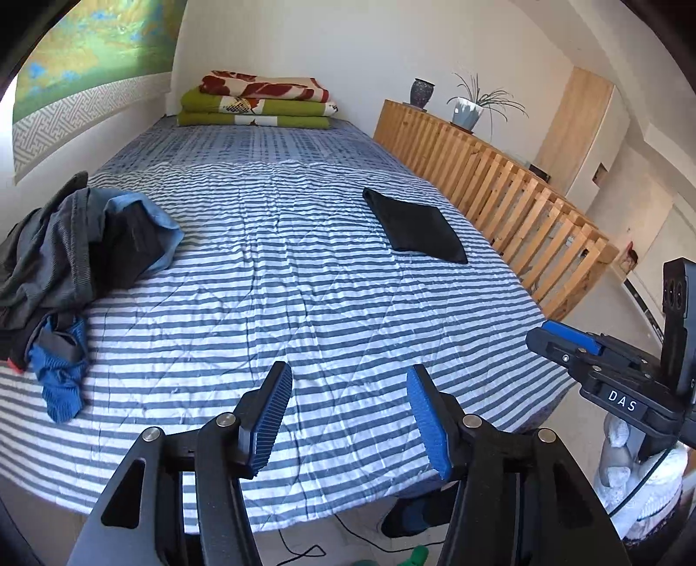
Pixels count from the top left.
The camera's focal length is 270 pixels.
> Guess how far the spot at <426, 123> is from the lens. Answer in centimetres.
100.3 centimetres
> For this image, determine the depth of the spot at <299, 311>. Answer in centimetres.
40.6 centimetres
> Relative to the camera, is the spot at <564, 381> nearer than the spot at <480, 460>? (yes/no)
No
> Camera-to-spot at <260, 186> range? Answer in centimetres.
65.0 centimetres
